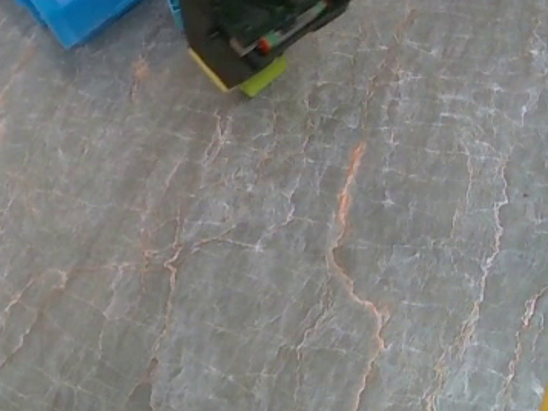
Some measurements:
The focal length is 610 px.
(1) For this image, determine the depth of the surface at <547, 270>. Report lengths in cm.
Solution: 32.2
(2) Work out how far the surface at <485, 121> is from the camera's viewpoint. Report lengths in cm.
Solution: 36.4
(3) Compute the norm of the vector from the surface at <163, 34> to the surface at <516, 310>. Report lengths in cm.
Solution: 29.4
(4) What's the distance to the surface at <163, 34> from the camera position, in cm?
Solution: 43.3
